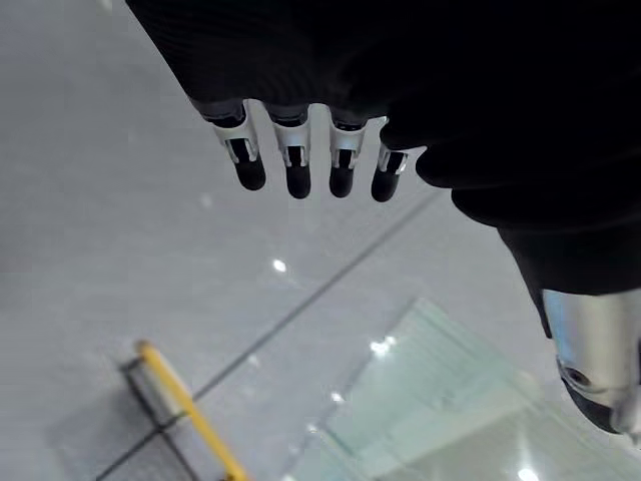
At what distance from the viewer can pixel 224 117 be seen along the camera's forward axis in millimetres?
132

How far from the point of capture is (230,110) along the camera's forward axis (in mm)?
112

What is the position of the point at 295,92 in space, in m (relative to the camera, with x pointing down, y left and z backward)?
(-0.042, 0.009, -0.080)

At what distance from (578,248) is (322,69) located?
0.512ft

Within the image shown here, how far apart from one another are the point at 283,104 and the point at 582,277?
0.178 metres

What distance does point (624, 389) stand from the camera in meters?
0.229

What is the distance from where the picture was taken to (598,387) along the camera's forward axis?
0.769 ft

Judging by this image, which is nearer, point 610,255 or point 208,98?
point 208,98

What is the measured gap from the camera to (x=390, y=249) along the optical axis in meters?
0.836

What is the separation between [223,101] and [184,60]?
0.019 m

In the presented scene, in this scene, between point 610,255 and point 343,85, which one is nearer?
point 343,85

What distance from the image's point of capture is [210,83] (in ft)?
0.261

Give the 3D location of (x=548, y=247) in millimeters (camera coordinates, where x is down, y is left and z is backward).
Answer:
(-2, -114, -159)

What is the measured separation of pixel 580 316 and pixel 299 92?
0.696 feet

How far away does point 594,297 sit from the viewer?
17.5 centimetres

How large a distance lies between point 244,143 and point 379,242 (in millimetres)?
704

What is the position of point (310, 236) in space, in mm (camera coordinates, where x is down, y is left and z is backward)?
(-37, 51, -826)

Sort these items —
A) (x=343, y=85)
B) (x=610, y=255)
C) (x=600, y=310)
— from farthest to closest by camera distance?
(x=600, y=310) → (x=610, y=255) → (x=343, y=85)

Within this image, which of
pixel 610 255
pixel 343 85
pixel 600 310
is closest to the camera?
pixel 343 85

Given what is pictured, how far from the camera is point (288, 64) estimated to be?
0.234 feet

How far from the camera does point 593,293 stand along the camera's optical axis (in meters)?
0.168

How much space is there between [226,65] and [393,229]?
0.813m
